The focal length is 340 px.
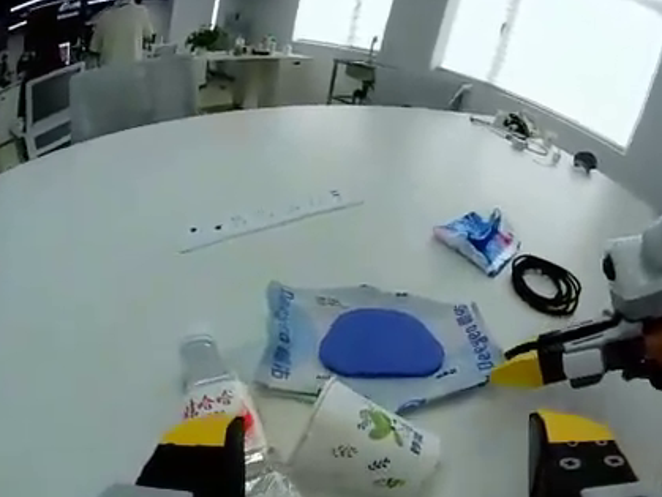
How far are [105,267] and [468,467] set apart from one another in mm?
421

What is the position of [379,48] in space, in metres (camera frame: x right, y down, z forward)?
(0.397, -1.988, 2.843)

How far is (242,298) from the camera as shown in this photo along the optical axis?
0.322 metres

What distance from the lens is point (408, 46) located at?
2590mm

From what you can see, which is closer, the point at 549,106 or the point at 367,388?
the point at 367,388

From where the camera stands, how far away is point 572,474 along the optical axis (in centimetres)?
5.3

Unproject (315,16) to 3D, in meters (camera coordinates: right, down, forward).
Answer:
(-0.334, -2.946, 3.499)

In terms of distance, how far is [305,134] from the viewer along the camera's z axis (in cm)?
76.0

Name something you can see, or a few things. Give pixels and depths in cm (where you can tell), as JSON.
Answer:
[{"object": "paper cup", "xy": [365, 442], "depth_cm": 16.1}, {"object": "white power strip", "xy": [267, 218], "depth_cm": 44.5}, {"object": "round white table", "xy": [62, 276]}, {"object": "red label", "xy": [217, 406], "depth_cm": 17.3}, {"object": "coiled black cable", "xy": [547, 281]}, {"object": "small blue pouch", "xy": [476, 237], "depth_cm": 42.0}]

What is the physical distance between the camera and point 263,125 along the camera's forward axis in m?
0.791

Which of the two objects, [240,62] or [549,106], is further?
[240,62]

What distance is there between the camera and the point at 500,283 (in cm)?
39.2

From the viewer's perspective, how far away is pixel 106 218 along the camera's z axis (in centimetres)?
40.5

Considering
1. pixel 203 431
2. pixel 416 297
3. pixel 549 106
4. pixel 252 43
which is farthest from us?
pixel 252 43

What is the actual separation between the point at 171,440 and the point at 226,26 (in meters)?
6.471

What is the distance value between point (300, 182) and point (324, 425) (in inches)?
17.09

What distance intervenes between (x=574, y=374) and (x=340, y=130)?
0.785 metres

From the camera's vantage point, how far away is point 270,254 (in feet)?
1.257
